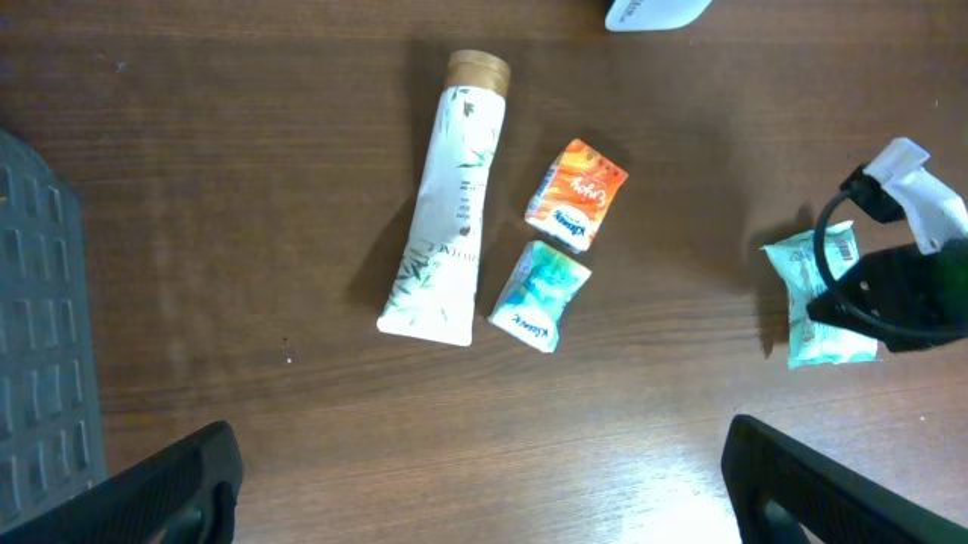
As the camera sees it, are both 'the gripper isn't right of the green packet at x=549, y=277' and 'the green packet at x=549, y=277 isn't left of the gripper' true? Format: JSON

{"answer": "yes"}

Would the grey bin at x=52, y=446 appear on the left or right if this photo were shown unmirrored? Format: JSON

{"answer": "left"}

When laying out callouts, which side of the green packet at x=549, y=277, right or left, is farther from the gripper? Format: JSON

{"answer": "right"}

